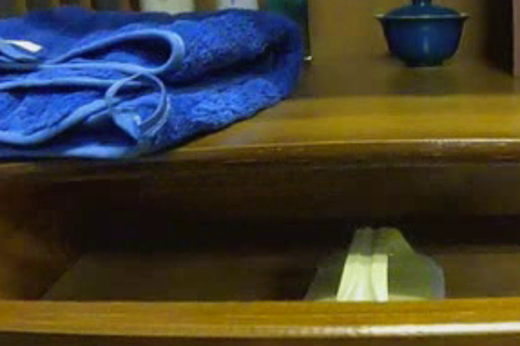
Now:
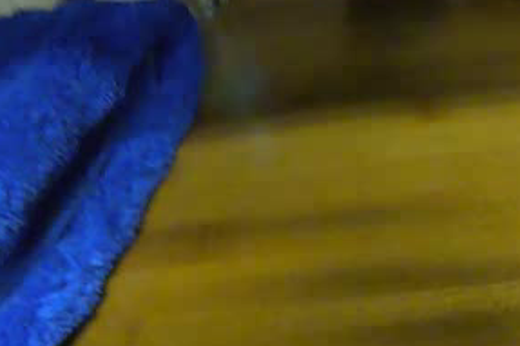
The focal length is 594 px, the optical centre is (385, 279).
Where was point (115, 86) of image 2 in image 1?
[261, 43]
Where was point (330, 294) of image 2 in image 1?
[369, 127]
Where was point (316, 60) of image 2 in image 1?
[371, 84]
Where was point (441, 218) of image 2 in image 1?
[436, 114]
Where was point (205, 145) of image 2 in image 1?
[297, 101]
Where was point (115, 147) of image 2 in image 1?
[252, 76]
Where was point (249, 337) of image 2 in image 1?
[320, 134]
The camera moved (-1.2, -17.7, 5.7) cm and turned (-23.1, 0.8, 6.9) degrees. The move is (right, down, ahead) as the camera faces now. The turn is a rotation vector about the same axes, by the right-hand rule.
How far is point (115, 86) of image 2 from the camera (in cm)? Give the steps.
Same point in image 1: (261, 43)
Lens distortion: too large to triangulate
Estimated depth: about 16.0 cm
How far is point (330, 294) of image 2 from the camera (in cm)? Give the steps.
Same point in image 1: (369, 127)
Lens distortion: too large to triangulate
Estimated depth: about 15.1 cm
